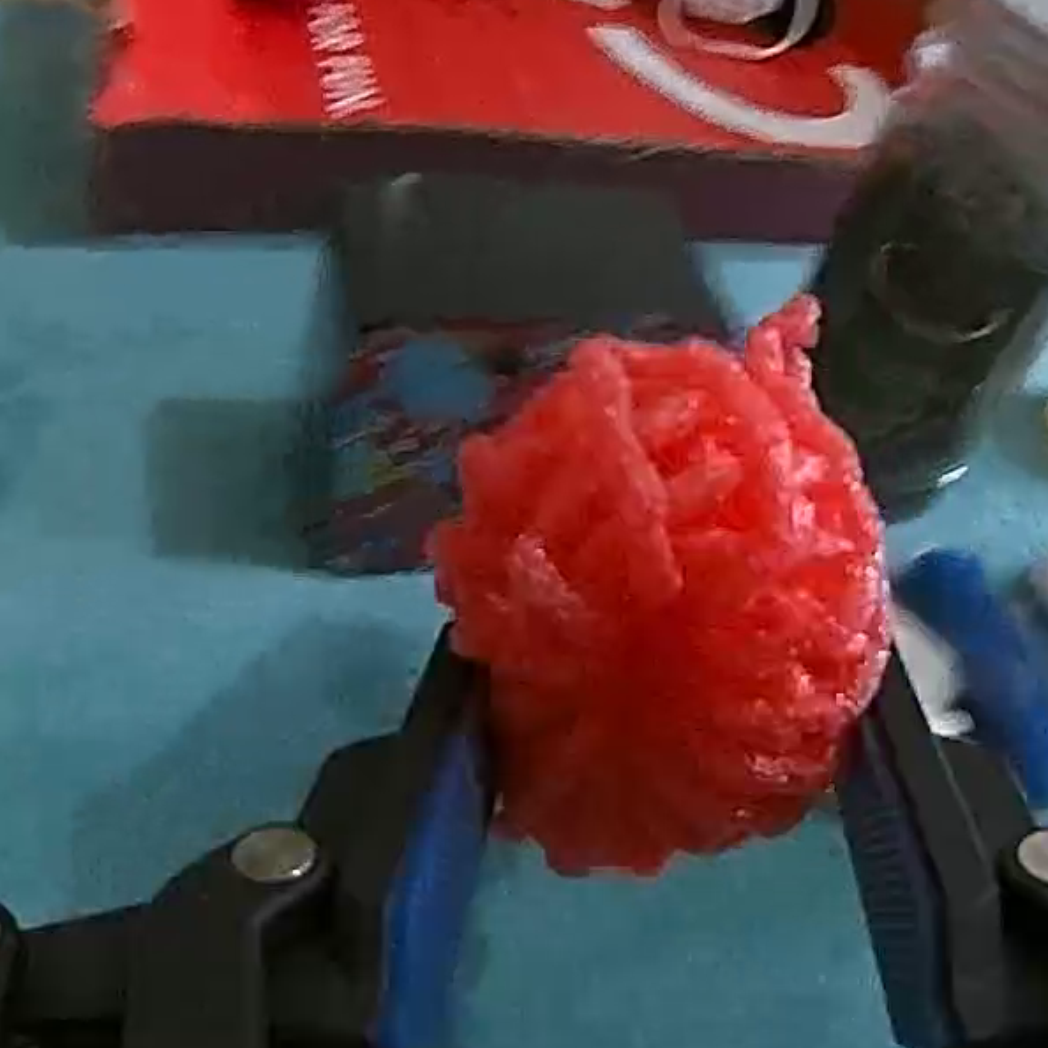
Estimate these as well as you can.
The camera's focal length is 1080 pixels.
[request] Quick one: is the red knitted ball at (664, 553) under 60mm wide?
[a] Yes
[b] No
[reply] a
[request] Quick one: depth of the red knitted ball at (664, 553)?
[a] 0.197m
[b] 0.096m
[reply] b
